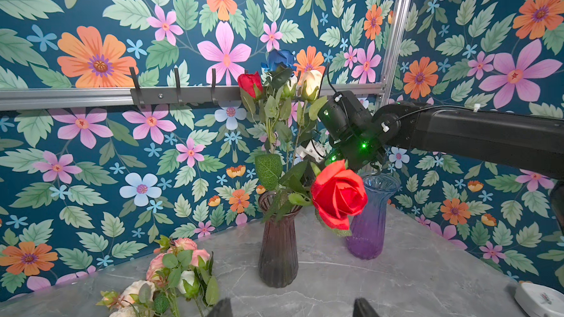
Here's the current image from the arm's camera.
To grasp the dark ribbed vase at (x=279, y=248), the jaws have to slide left.
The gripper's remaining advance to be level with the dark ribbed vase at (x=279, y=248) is 13 inches.
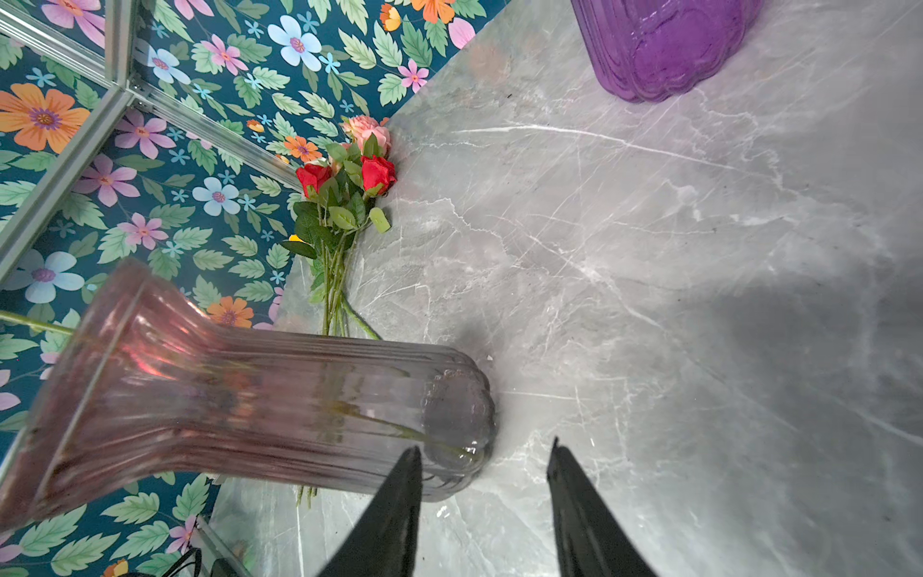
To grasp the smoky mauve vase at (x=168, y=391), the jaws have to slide left.
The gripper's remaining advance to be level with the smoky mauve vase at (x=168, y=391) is 1 inch.
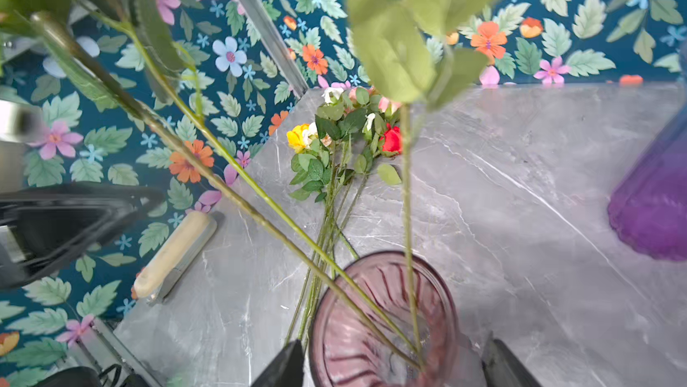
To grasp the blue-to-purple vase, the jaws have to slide right.
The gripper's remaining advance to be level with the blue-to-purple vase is 7 inches.
